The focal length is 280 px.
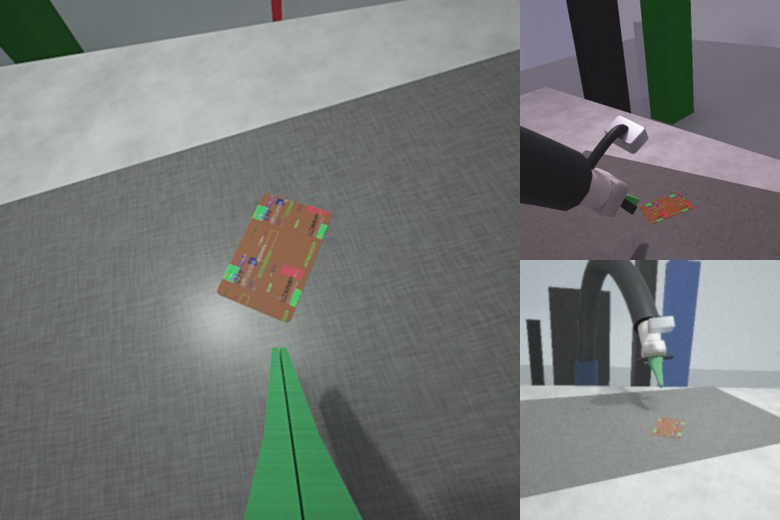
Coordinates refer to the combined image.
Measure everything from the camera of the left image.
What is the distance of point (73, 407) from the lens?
175mm

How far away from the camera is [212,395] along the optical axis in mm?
168

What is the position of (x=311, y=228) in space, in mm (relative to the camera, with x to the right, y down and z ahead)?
(37, -23, 201)

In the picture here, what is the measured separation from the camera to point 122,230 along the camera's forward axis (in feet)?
0.729

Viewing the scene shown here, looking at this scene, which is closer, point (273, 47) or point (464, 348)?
point (464, 348)

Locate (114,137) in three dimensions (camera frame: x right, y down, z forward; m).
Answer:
(-0.142, -0.119, 0.266)

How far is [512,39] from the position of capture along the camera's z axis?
0.805 ft

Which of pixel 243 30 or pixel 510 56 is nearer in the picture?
pixel 510 56

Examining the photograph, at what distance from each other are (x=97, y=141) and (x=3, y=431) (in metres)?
0.245

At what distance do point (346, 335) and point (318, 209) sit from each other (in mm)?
90

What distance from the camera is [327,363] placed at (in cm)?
16.7

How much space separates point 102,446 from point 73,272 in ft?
0.406

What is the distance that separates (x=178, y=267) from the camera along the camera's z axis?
20.3 centimetres

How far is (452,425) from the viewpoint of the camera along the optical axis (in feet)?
0.488

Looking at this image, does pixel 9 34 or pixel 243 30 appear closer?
pixel 243 30

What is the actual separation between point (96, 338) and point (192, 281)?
0.255 feet

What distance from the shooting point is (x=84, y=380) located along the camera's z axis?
180mm
